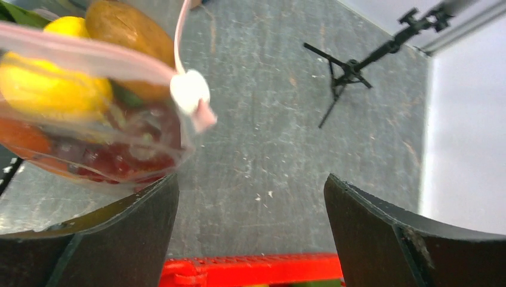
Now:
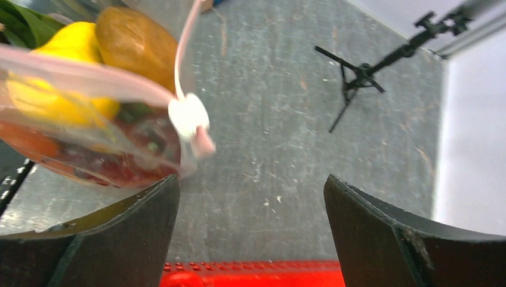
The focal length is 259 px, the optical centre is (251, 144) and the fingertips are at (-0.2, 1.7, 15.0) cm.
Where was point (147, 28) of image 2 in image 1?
[138, 20]
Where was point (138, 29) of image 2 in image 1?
[129, 20]
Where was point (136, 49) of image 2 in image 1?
[128, 40]
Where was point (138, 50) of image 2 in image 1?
[130, 41]
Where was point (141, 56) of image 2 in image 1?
[133, 47]
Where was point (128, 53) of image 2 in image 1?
[120, 43]
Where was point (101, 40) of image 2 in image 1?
[91, 33]
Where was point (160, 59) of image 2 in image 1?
[152, 50]
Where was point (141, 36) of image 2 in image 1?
[132, 27]
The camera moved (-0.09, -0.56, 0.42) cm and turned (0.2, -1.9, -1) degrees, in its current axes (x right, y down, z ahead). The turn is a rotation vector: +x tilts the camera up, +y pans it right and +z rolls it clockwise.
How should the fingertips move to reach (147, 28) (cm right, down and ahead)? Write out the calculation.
Match in image 1: (138, 20)
Lens distortion: small
Corrected for the turn = (138, 20) rotated by (-0.2, 1.9, 1) degrees = (150, 21)
Disparity in y = 21 - 28 = -7 px, too small to triangulate
Depth ≈ 17.8 cm
Right of the camera = (x - centre x) × depth / focal length = (147 - 251) × 17.8 / 259 = -7.1 cm
Down from the camera = (y - centre y) × depth / focal length = (28 - 144) × 17.8 / 259 = -8.0 cm
Offset = (right, down, depth) - fingertips = (-7.1, -8.0, 17.8) - (-0.2, 1.7, 15.0) = (-6.9, -9.7, 2.8) cm
Would the fingertips close on that exact spot? no
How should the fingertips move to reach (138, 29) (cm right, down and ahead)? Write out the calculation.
Match in image 1: (129, 20)
Lens distortion: small
Corrected for the turn = (129, 20) rotated by (-0.2, 1.9, 1) degrees = (142, 21)
Disparity in y = 21 - 29 = -8 px, too small to triangulate
Depth ≈ 17.4 cm
Right of the camera = (x - centre x) × depth / focal length = (138 - 251) × 17.4 / 259 = -7.6 cm
Down from the camera = (y - centre y) × depth / focal length = (29 - 144) × 17.4 / 259 = -7.7 cm
Offset = (right, down, depth) - fingertips = (-7.6, -7.7, 17.4) - (-0.2, 1.7, 15.0) = (-7.4, -9.4, 2.4) cm
Would the fingertips close on that exact spot? no
